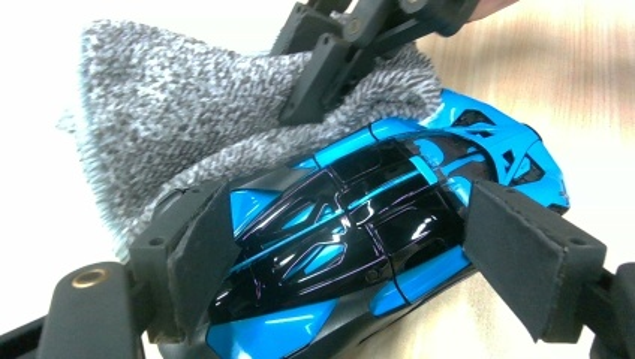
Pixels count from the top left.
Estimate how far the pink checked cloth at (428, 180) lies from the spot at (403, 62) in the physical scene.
No pink checked cloth visible
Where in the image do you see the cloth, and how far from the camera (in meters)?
(171, 105), 0.111 metres
